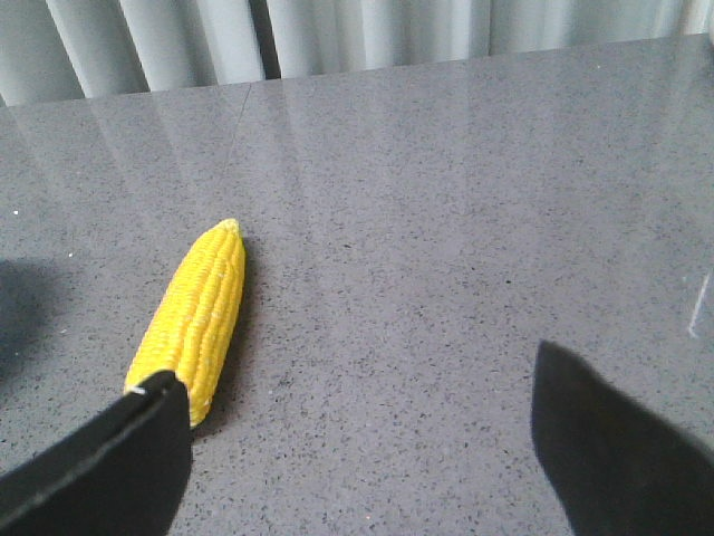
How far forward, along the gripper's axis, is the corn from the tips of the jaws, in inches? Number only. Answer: 6.9
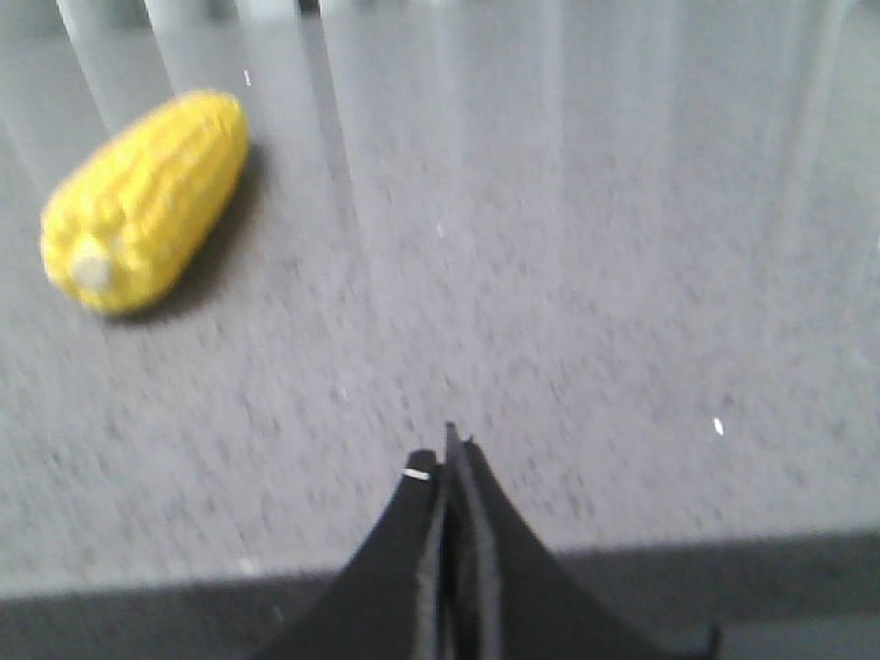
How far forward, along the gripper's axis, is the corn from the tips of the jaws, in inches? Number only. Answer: 5.5
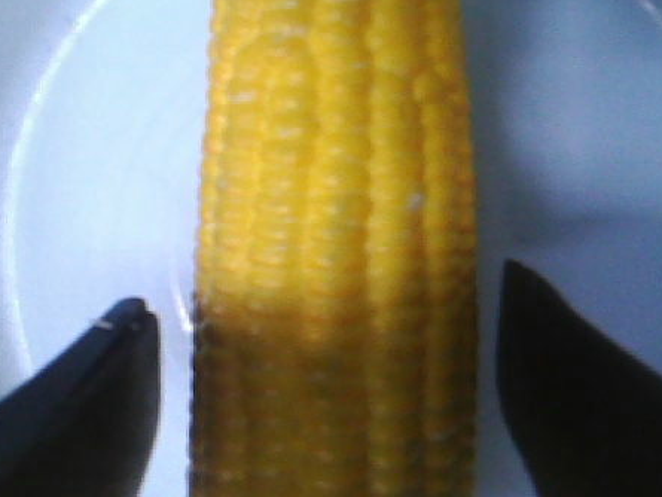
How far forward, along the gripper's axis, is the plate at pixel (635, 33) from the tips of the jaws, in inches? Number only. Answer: 1.3
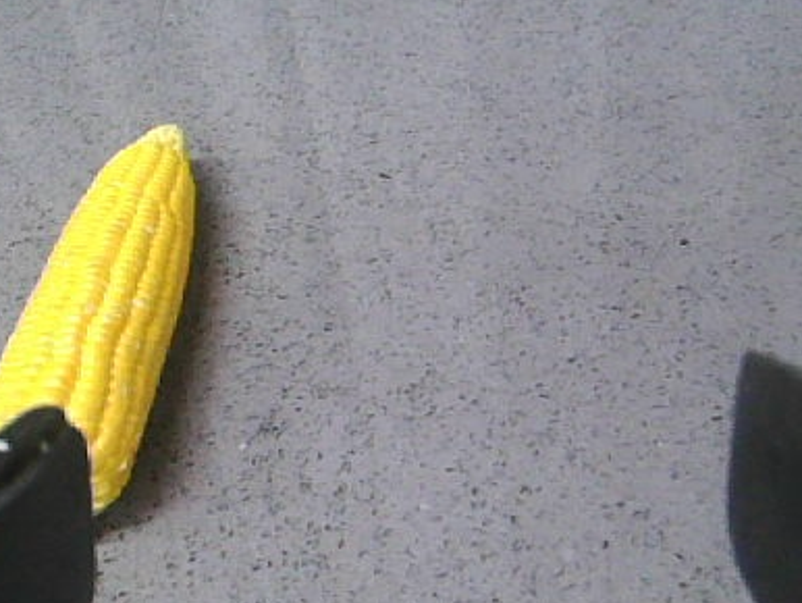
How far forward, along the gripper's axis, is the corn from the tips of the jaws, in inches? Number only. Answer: 6.8
